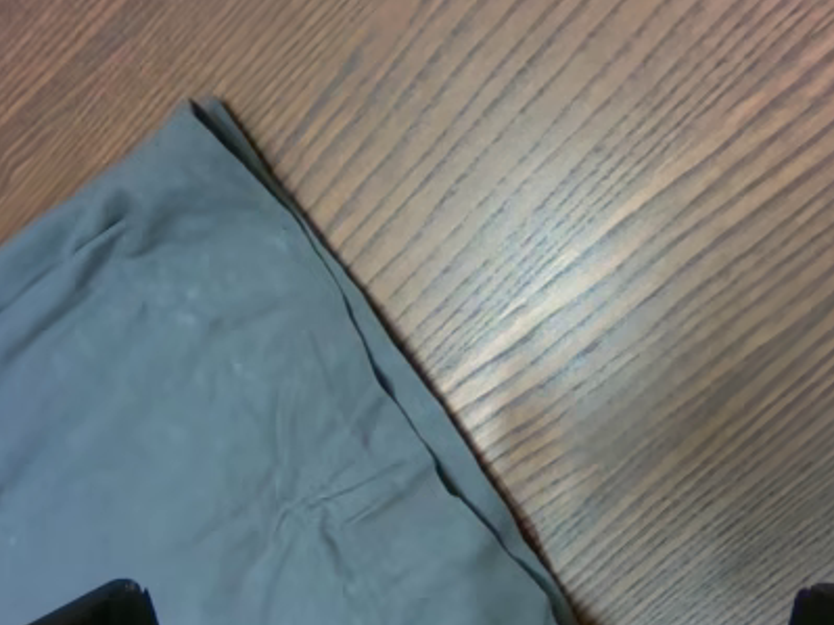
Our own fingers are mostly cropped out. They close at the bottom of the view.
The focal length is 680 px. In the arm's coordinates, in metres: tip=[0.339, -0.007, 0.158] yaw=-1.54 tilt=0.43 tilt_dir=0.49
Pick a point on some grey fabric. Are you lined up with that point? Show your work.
Grey fabric: pixel (153, 417)
Spot straight below the gripper: (559, 440)
Offset right in the picture ≈ -0.178 m
Offset up in the picture ≈ 0.002 m
Picture right, in the arm's axes = (cos(yaw), sin(yaw)) = (cos(-1.54), sin(-1.54)) = (0.031, -1.000)
Picture up, in the arm's axes = (-sin(yaw), cos(yaw)) = (1.000, 0.031)
Move = offset right × picture right + offset up × picture up = -0.178 × (0.031, -1.000) + 0.002 × (1.000, 0.031) = (-0.004, 0.178) m
Target = tip + move = (0.339, -0.007) + (-0.004, 0.178) = (0.335, 0.171) m
Distance to move = √((-0.004)² + 0.178²) = 0.178 m
Lined up (within 0.02 m)? 0.178 ≥ 0.02, so no
